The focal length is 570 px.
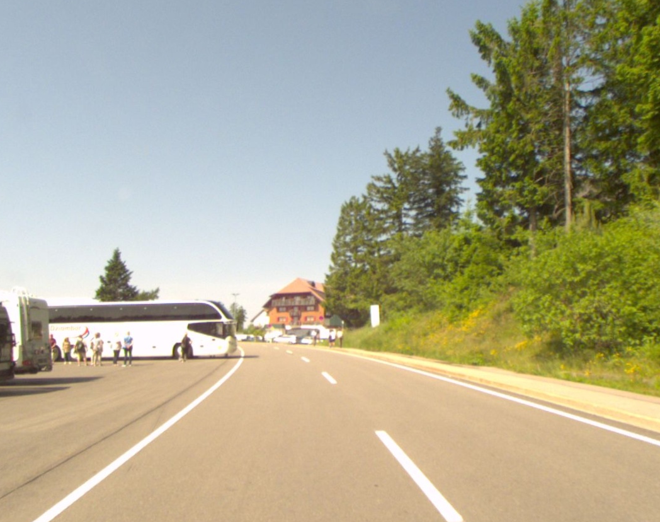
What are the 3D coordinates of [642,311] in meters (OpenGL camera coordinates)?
(9.28, -1.57, -17.66)

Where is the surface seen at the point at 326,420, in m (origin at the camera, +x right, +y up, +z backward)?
(-0.09, -2.88, -10.10)

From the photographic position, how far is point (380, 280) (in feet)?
221

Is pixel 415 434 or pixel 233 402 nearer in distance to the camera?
pixel 415 434

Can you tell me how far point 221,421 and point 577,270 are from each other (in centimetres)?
1270

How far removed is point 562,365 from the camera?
17.8 metres

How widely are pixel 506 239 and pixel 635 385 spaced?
727 inches

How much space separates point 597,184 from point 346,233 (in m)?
46.9

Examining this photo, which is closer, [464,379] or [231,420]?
[231,420]

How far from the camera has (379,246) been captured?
67472mm

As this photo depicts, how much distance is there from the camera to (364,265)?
72.5 meters

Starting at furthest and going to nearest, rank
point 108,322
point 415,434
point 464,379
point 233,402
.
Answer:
1. point 108,322
2. point 464,379
3. point 233,402
4. point 415,434

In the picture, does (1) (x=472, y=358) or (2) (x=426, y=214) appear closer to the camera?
(1) (x=472, y=358)

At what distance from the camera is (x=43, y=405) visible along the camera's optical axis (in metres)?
13.1

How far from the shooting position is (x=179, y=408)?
39.8 feet

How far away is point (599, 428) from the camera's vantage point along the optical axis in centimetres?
917

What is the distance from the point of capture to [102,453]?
7656mm

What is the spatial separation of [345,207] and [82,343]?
5259 centimetres

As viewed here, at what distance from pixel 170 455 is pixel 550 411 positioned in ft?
23.8

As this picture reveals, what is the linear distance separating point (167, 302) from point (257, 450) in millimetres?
26107

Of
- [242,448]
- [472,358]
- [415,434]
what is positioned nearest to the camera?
[242,448]

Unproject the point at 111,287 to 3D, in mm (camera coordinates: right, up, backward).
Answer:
(-25051, -3065, -64138)

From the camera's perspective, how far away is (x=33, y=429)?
9832mm
